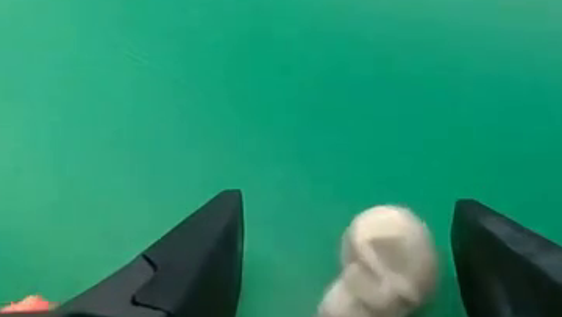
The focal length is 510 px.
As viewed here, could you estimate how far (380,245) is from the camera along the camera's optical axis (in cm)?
11.0

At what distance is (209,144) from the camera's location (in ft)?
0.443

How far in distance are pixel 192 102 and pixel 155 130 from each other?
0.043ft

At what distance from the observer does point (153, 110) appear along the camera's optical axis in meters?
0.142

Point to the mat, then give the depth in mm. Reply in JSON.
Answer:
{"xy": [35, 39], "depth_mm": 160}

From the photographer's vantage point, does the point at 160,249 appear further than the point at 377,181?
No

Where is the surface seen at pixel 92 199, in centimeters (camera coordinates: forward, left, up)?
(13.0, 4.7, -1.0)

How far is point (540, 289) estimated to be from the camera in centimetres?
7.1

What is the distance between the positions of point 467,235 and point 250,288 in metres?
0.049

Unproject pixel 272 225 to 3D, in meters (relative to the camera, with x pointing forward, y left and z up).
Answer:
(0.122, 0.002, -0.016)

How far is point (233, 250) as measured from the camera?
0.308ft

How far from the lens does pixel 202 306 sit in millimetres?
77

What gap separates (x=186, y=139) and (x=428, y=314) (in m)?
0.074

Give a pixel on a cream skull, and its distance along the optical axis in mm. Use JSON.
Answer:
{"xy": [380, 281], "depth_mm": 107}

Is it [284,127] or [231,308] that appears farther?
[284,127]

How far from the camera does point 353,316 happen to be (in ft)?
0.351

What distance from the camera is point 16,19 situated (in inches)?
6.50

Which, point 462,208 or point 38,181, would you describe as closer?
point 462,208

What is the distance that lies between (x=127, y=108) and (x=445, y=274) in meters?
0.094
